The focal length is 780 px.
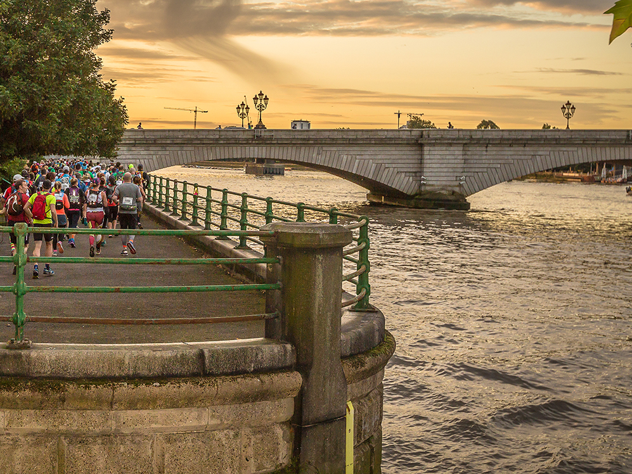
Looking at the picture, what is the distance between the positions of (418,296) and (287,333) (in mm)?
15030

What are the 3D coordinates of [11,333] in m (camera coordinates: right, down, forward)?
(-2.73, 0.86, 6.84)

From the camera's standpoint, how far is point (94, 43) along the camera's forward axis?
4217 centimetres

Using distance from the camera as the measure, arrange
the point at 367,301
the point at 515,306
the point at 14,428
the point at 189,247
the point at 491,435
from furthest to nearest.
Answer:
the point at 515,306 → the point at 189,247 → the point at 491,435 → the point at 367,301 → the point at 14,428

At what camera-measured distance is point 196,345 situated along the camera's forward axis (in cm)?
585

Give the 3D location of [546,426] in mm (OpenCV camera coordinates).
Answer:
(3408, 2807, 11604)

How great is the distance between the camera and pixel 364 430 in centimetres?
684

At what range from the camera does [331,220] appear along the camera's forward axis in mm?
8935

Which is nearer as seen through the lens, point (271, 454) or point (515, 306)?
point (271, 454)

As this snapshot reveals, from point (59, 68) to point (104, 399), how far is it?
27.6 m

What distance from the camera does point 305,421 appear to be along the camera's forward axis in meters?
6.06

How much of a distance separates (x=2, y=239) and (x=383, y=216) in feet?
105

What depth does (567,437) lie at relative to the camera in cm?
1122

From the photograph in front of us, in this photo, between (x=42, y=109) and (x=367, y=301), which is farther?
(x=42, y=109)

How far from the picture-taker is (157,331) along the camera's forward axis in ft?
23.9

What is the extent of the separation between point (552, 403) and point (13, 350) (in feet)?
30.9

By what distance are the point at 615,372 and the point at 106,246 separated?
10460mm

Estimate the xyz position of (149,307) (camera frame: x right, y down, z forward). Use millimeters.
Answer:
(-1887, 803, 8748)

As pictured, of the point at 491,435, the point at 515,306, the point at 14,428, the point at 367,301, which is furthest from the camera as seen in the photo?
the point at 515,306

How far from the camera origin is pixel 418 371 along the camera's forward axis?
13.9 metres

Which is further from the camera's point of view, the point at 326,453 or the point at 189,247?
the point at 189,247

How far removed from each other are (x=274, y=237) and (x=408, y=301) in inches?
562

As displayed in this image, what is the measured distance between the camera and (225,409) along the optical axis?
5725 millimetres
